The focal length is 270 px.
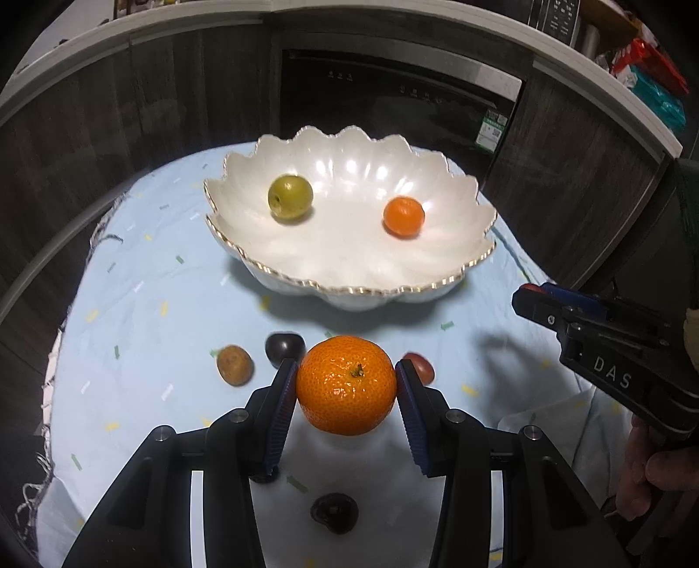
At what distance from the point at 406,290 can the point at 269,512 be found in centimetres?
17.0

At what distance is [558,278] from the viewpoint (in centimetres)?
48.4

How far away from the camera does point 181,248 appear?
24.5 centimetres

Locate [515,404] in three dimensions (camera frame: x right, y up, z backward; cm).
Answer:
(14.4, -9.1, -18.0)

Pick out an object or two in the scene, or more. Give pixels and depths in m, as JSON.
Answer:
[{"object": "mandarin", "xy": [346, 385], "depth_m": 0.097}, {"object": "green fruit", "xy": [290, 197], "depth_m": 0.247}, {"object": "small orange", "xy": [404, 216], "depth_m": 0.258}]

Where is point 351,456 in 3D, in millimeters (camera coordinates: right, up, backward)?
(4, -105, -154)

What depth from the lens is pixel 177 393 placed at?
16.2 cm

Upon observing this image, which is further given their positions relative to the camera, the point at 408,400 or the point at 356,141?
the point at 356,141

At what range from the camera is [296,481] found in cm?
14.0

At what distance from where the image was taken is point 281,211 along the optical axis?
0.256 m

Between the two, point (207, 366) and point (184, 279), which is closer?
point (207, 366)

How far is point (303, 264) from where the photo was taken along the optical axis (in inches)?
9.51

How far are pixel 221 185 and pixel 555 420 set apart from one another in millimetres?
377

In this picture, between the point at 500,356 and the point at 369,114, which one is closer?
the point at 500,356

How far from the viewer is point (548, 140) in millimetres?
324

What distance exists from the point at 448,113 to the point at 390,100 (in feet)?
0.438

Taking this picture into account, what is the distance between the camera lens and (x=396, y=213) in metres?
0.259

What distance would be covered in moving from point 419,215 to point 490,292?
0.111 meters
